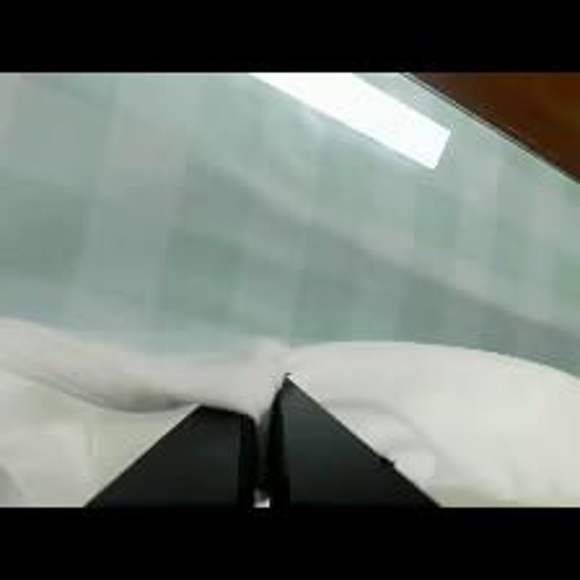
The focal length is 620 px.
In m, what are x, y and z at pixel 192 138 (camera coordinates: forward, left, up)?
(0.304, 0.038, 0.079)

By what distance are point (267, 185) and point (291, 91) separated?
0.056 metres

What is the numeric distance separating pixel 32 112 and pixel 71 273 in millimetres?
69

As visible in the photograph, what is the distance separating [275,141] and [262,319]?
0.096 metres

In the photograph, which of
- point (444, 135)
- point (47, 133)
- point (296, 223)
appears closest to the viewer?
point (47, 133)

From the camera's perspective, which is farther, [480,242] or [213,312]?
[480,242]

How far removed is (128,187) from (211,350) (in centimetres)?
8.7

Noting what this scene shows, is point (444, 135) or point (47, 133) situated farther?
point (444, 135)

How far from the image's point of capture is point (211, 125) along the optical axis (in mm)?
310

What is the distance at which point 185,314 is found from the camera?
0.973 ft

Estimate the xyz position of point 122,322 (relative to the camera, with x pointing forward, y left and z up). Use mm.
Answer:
(279, 66, -10)

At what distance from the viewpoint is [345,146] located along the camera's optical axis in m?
0.359

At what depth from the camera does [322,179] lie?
34.8cm

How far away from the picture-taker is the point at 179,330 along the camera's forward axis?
29.5 centimetres

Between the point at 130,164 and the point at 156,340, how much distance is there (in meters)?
0.082

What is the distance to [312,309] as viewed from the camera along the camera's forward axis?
0.340 m

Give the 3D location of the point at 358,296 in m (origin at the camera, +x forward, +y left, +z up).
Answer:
(0.360, -0.051, 0.002)

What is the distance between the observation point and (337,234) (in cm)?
35.3

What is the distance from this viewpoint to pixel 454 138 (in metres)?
0.414

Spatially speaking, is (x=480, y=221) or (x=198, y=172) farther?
(x=480, y=221)

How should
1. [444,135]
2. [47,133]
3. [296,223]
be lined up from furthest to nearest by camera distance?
[444,135], [296,223], [47,133]

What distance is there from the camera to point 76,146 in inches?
10.69

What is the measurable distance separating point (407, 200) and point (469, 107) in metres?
0.097
